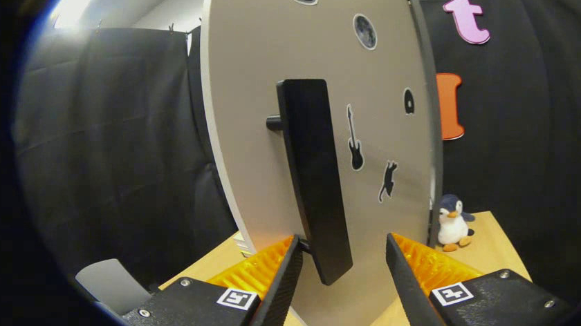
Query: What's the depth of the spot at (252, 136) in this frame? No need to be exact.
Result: Maybe 13 cm.
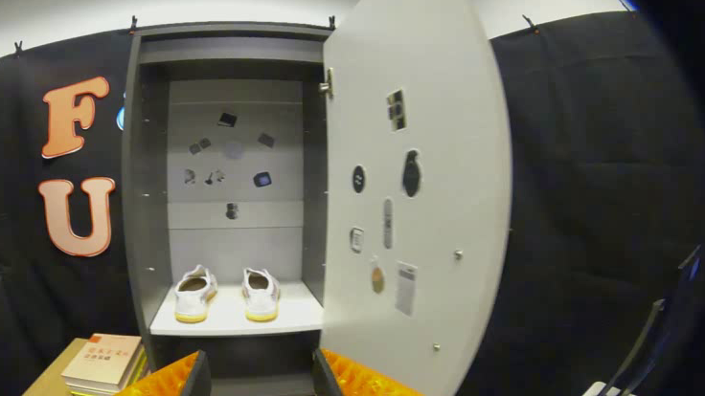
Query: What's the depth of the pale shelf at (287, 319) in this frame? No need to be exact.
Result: Maybe 54 cm.
